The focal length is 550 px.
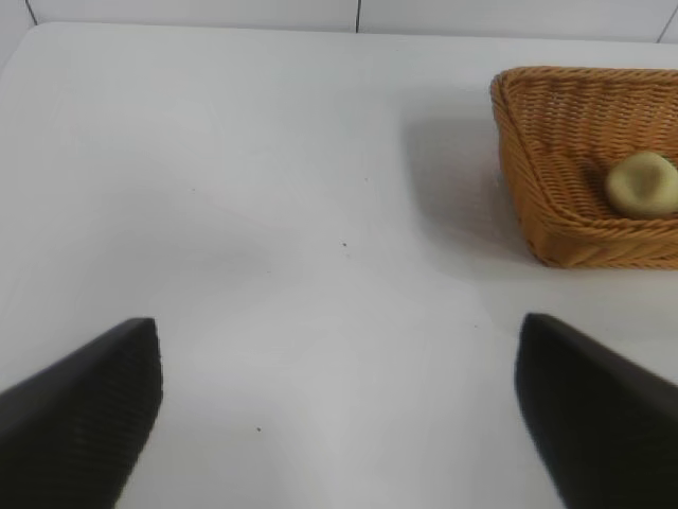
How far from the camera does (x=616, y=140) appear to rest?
536 mm

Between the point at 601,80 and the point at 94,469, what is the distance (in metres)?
0.53

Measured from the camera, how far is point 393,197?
50.6 cm

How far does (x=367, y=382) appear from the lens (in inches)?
15.34

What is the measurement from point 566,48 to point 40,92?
0.60 metres

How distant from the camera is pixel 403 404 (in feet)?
1.25

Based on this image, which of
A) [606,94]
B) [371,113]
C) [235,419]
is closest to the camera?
[235,419]

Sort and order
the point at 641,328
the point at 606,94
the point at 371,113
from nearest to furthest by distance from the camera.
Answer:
the point at 641,328
the point at 606,94
the point at 371,113

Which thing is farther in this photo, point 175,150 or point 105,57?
point 105,57

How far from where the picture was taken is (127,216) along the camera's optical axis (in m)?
0.47

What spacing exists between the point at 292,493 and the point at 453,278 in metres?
0.21

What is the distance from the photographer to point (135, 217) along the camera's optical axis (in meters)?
0.47

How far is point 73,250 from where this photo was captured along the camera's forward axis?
1.461 ft

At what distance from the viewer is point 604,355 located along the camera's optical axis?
99mm

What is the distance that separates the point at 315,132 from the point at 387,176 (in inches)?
3.64

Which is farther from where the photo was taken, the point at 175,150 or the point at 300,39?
the point at 300,39

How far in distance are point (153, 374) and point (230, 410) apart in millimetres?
276

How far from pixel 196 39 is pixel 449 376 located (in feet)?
1.58

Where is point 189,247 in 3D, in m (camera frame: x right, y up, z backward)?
(-0.129, -0.007, -0.454)

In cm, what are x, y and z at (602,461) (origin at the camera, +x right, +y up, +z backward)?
(3.9, -3.4, -8.4)

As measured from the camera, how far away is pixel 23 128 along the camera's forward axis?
20.87 inches

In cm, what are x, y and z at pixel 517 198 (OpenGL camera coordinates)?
(14.6, 3.5, -46.7)

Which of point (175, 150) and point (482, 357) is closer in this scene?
point (482, 357)
